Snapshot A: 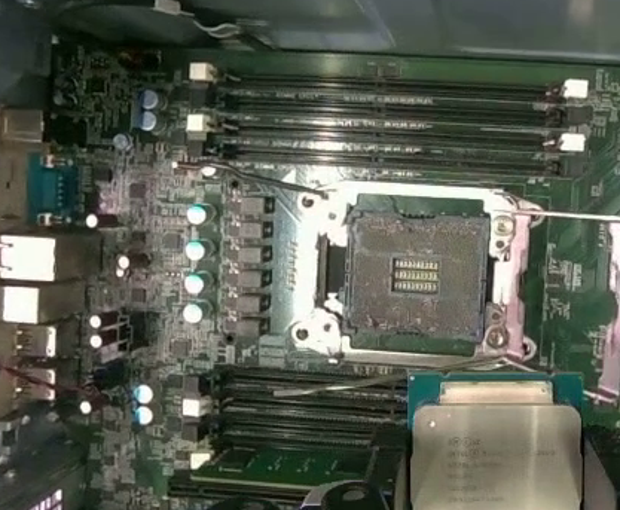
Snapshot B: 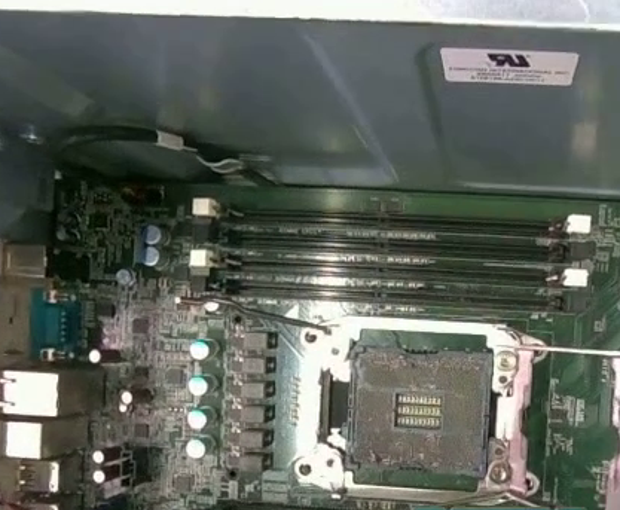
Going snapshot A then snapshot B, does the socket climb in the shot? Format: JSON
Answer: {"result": "no"}
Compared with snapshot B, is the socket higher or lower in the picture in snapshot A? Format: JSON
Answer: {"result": "higher"}
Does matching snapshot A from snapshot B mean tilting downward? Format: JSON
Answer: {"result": "yes"}
